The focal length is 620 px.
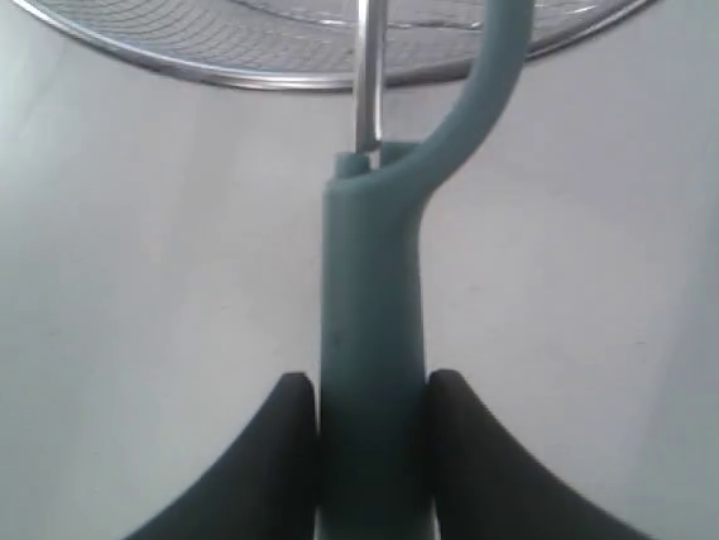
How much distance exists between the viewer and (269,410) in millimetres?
104

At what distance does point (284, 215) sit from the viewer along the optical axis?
0.248 meters

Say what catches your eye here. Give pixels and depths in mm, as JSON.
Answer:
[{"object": "basket", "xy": [212, 75], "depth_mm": 185}]

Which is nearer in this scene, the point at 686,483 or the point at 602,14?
the point at 602,14

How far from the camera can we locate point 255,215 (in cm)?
25.3

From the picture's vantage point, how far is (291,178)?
0.249 meters

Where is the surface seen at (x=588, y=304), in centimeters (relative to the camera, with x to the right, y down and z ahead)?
(7.5, 1.1, 20.4)

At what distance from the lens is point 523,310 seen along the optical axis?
8.33 inches

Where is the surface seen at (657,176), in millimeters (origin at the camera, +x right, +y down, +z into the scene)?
(96, -30, 201)

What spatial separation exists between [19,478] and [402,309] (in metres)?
0.254

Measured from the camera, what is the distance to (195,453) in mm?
252

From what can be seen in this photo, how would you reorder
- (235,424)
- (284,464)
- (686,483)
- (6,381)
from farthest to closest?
(6,381) → (235,424) → (686,483) → (284,464)

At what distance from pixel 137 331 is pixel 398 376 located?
19.2 cm

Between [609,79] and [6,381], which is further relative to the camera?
[6,381]

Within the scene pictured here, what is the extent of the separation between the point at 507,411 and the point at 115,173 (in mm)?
197

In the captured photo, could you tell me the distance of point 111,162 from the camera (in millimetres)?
283

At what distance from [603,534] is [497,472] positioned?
17mm

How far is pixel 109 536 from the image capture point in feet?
0.866
